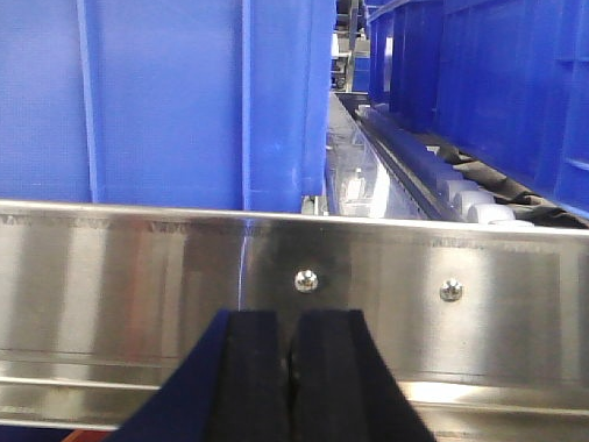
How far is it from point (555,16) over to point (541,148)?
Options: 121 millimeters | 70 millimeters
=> 70 millimeters
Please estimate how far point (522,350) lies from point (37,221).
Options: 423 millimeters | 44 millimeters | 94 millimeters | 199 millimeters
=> 199 millimeters
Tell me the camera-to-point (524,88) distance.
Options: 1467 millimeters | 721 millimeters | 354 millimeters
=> 354 millimeters
